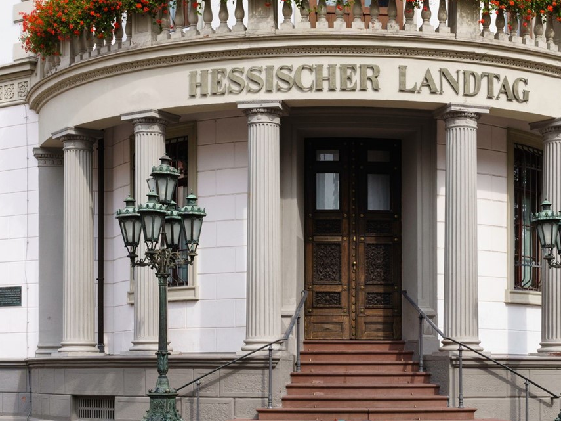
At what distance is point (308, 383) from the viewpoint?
18155mm

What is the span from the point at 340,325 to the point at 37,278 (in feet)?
19.8

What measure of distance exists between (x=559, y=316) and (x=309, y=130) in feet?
16.3

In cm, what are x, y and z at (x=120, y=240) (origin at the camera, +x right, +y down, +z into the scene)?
(-277, 52, 2121)

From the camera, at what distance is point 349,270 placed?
19957 mm

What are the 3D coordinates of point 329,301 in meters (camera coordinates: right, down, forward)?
(0.81, 1.49, 19.94)

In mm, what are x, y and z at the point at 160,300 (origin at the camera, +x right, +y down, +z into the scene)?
(-1558, 1167, 15857)

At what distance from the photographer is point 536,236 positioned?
20962mm

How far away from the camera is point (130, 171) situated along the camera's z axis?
20982 mm

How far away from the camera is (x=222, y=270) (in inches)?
771

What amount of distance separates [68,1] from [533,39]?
744 centimetres

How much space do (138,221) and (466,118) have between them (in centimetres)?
542

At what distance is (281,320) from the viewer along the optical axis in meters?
18.7

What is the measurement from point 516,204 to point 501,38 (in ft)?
10.9

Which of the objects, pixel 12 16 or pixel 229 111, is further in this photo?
pixel 12 16

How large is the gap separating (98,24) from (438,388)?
25.6 feet

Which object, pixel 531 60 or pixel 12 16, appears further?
pixel 12 16

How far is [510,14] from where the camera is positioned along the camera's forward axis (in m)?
18.6

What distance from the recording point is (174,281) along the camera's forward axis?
20266mm

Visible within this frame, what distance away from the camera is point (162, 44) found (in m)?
18.6

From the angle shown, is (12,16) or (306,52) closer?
(306,52)
